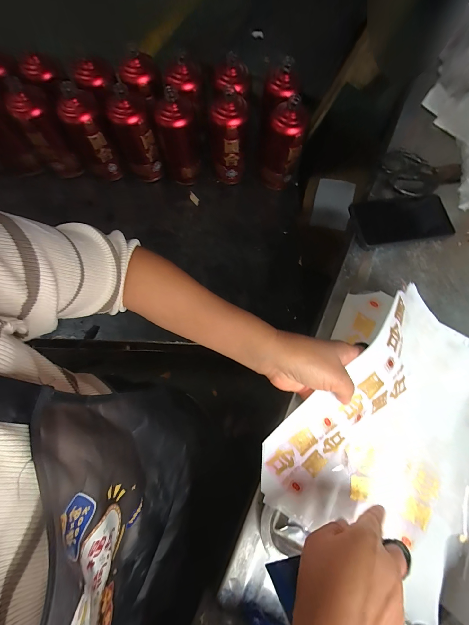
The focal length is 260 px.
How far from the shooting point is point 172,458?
34.5 centimetres

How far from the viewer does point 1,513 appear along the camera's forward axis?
14.7 centimetres

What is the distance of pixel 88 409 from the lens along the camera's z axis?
21.9cm

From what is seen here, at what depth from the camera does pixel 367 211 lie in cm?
40.3

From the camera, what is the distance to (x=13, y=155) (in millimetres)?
601

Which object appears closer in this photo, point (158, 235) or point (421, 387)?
point (421, 387)

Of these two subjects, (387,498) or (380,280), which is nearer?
(387,498)

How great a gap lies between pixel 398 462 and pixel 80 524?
34.8 cm

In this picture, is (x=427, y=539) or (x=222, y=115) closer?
(x=427, y=539)

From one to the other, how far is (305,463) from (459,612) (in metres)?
0.22

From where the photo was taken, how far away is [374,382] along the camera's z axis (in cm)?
28.9

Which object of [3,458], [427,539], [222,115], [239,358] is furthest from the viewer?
[222,115]

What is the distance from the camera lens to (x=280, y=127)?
1.659 feet

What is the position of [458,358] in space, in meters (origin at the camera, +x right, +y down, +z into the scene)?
(0.301, 0.062, 0.344)

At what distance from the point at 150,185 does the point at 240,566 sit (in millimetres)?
729

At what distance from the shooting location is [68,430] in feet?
0.64

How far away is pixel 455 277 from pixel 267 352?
0.37 metres

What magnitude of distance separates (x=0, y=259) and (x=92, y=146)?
509mm

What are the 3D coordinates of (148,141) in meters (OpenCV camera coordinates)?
(-0.183, -0.366, 0.547)

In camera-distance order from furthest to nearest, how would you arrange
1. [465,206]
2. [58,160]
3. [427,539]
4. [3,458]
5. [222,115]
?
[58,160] → [222,115] → [465,206] → [427,539] → [3,458]

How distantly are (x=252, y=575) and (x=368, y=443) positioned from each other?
19.8cm

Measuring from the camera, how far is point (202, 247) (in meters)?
0.61

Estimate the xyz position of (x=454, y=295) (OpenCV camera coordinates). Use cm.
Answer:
(34.3, -2.6, 39.8)
